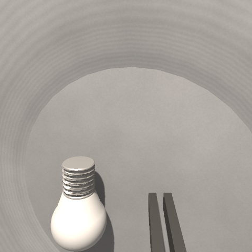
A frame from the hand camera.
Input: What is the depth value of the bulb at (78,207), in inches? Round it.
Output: Close to 4 in.
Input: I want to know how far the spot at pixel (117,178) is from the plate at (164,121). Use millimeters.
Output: About 45 mm.
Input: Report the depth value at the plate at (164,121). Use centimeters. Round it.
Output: I'd say 11 cm.
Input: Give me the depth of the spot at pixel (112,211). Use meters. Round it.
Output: Roughly 0.14 m.
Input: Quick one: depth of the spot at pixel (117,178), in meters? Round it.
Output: Close to 0.13 m.
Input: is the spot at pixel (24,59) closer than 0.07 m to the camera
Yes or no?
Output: No
